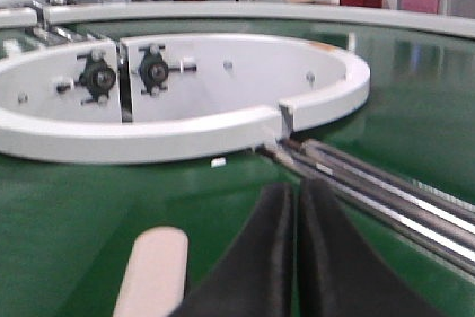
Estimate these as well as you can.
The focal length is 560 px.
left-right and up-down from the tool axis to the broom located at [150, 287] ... left by 8.2 cm / down by 16.4 cm
